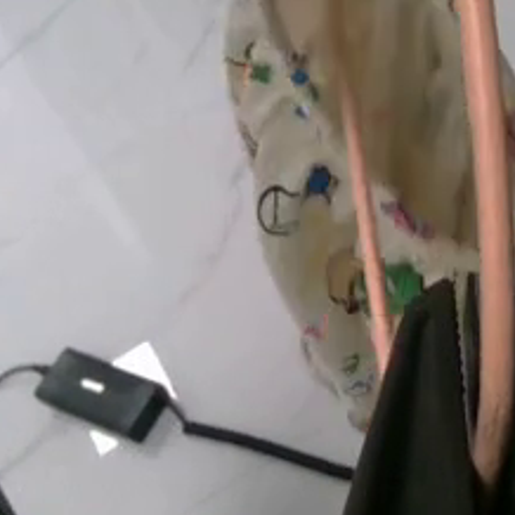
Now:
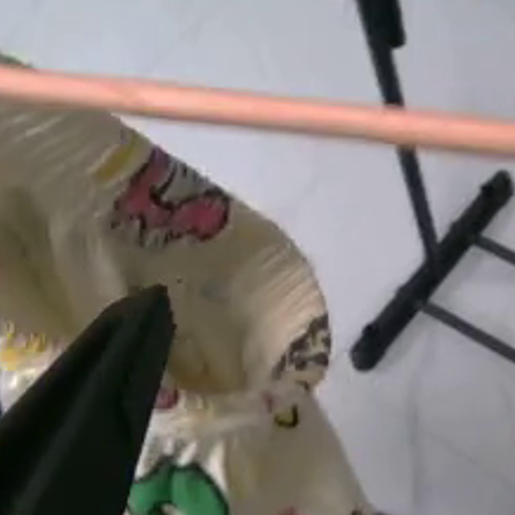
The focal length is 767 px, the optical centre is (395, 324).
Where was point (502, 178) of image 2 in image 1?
out of view
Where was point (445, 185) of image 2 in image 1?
out of view
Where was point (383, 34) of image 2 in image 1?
out of view
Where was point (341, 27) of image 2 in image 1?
out of view
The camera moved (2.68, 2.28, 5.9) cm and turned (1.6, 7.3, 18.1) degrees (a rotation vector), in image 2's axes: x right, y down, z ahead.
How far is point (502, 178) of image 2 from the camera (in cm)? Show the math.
Same point in image 1: out of view, so can't triangulate
Estimated depth ≈ 124.3 cm
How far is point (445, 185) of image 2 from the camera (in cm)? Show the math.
Same point in image 1: out of view, so can't triangulate
Estimated depth ≈ 130.5 cm
